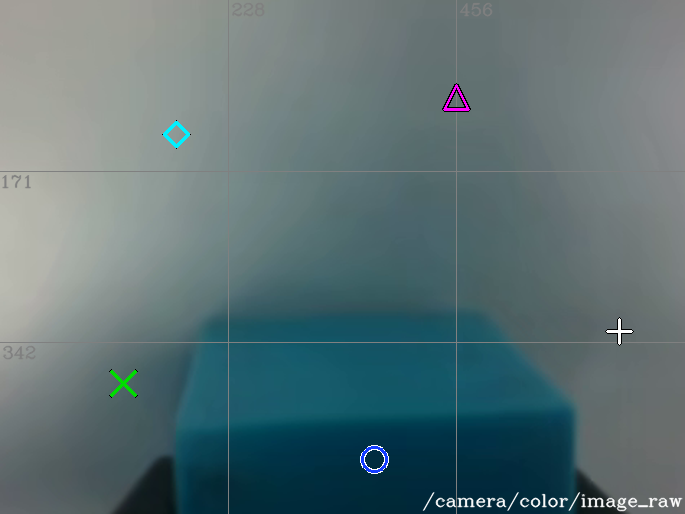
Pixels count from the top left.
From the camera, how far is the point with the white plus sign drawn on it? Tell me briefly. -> It's about 13.5 cm away.
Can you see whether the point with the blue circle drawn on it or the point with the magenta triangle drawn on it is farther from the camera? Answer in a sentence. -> The point with the magenta triangle drawn on it is more distant.
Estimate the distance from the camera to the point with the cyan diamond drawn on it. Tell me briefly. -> Roughly 11.8 cm.
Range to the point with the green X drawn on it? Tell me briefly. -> It's 12.3 cm away.
